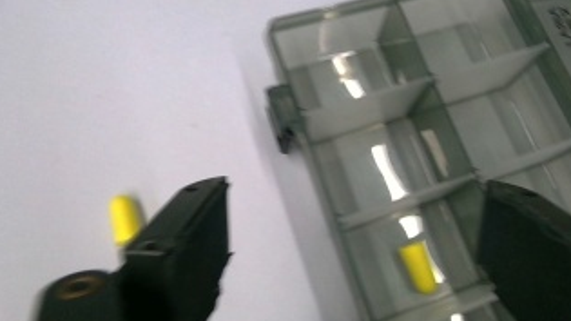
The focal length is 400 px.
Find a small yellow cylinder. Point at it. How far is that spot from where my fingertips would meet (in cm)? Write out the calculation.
Where the fingertips would meet: at (346, 196), depth ≈ 11.2 cm
Small yellow cylinder: at (419, 267), depth ≈ 18.6 cm
Forward = object depth − fingertip depth = 18.6 − 11.2 = 7.4 cm
Right of the fingertips ≈ 4.1 cm
Down from the fingertips ≈ 3.8 cm
Distance = √(forward² + right² + down²) = √(7.4² + 4.1² + 3.8²) = 9.3 cm
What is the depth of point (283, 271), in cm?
19.5
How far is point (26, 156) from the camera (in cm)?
20.3
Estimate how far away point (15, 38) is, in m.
0.221
